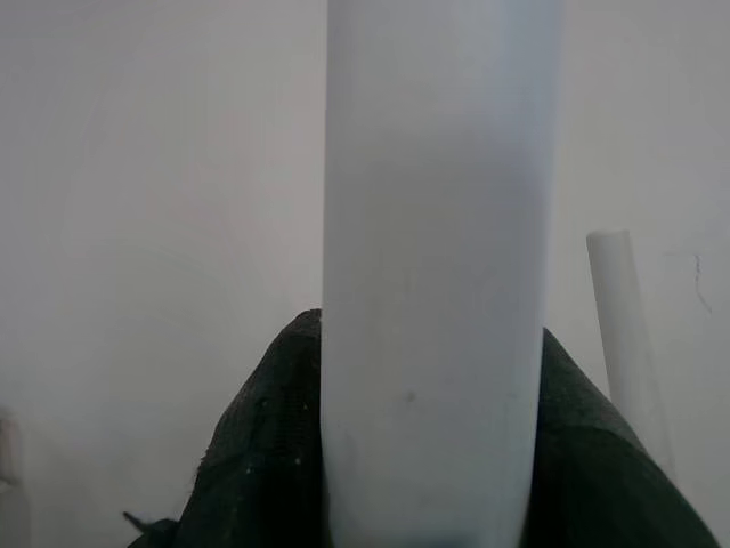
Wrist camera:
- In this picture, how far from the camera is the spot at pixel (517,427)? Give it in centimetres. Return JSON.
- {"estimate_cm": 6}
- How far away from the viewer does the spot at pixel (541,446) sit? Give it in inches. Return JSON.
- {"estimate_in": 2}
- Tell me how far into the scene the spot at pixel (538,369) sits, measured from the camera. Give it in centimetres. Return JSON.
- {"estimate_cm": 6}
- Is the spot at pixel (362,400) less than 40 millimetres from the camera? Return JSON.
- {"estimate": false}
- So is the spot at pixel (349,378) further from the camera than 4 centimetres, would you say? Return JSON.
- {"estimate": true}
